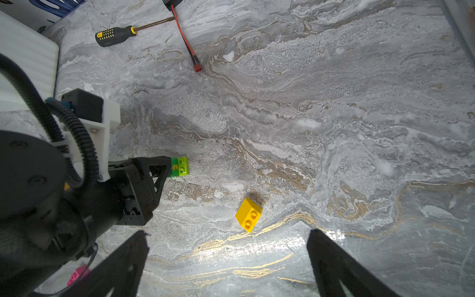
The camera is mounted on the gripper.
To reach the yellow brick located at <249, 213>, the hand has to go right.
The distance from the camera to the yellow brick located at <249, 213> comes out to 0.247 m.
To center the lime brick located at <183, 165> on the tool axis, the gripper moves 0.088 m to the left and 0.078 m down.
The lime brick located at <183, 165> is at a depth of 0.303 m.
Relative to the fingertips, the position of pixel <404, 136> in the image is higher.
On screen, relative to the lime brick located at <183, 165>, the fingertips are lower.
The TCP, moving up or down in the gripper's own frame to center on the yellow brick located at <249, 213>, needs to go 0.107 m down.
